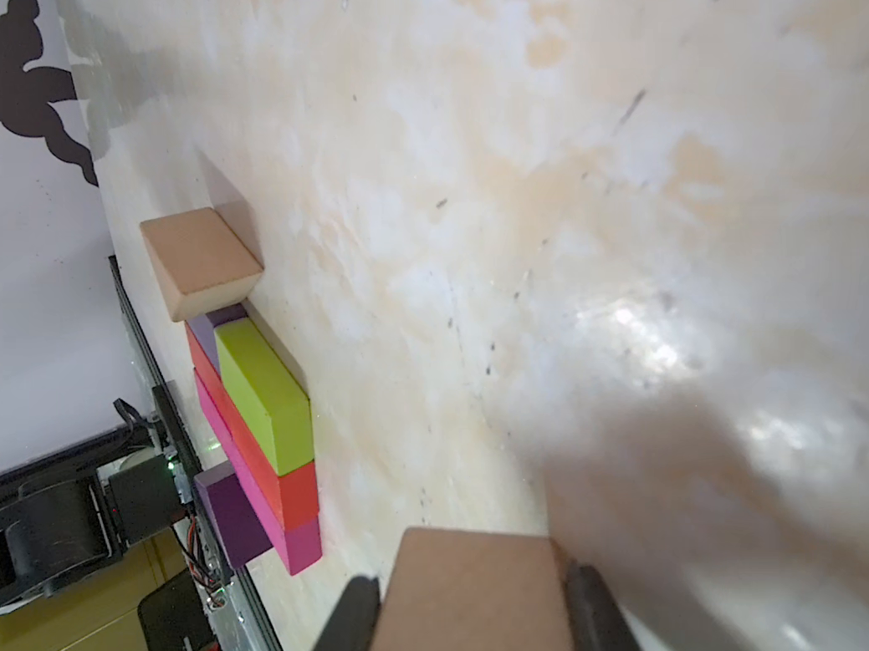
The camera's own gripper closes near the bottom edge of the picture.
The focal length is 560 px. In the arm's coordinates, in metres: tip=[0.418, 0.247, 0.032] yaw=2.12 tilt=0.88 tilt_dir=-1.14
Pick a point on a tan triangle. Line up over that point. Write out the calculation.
Tan triangle: at (472, 634)
Going straight down, the gripper lands at: (562, 532)
Gap right in the image ≈ 0.011 m (as if seen from straight overhead; perspective puts the point's pixel left of the landing spot)
Gap up in the image ≈ 0.011 m (as if seen from straight overhead; perspective puts the point's pixel below the landing spot)
Image right, in the arm's axes = (cos(yaw), sin(yaw)) = (cos(2.12), sin(2.12)) = (-0.522, 0.853)
Image up, in the arm's axes = (-sin(yaw), cos(yaw)) = (-0.853, -0.522)
Move = gap right × image right + gap up × image up = 0.011 × (-0.522, 0.853) + 0.011 × (-0.853, -0.522) = (-0.015, 0.004) m
Target = tip + move = (0.418, 0.247) + (-0.015, 0.004) = (0.403, 0.251) m
Length of the move = √((-0.015)² + 0.004²) = 0.016 m
Already lined up (within 0.02 m)? 0.016 < 0.02, so yes
